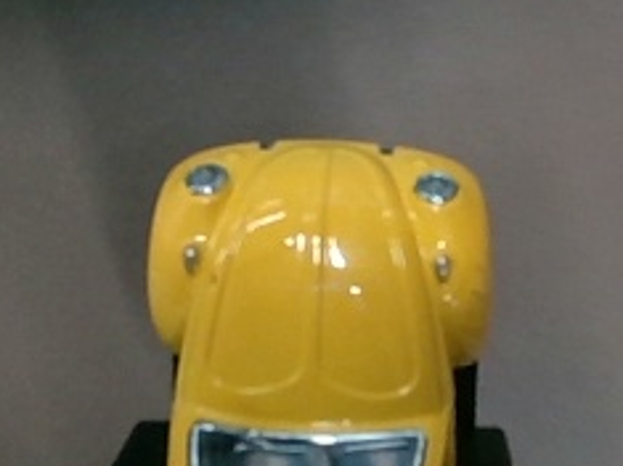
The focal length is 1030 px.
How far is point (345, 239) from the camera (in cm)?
13.8
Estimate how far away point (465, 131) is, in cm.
23.4
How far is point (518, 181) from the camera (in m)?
0.236
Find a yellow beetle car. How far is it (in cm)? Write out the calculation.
Position in the image: (316, 266)
Edges: (170, 448), (454, 448)
Span in pixels = 454 − 170 = 284 px
True span ≈ 3.8 cm
Distance = focal length × true span / span in pixels = 1030 × 3.8 / 284 = 13.8 cm
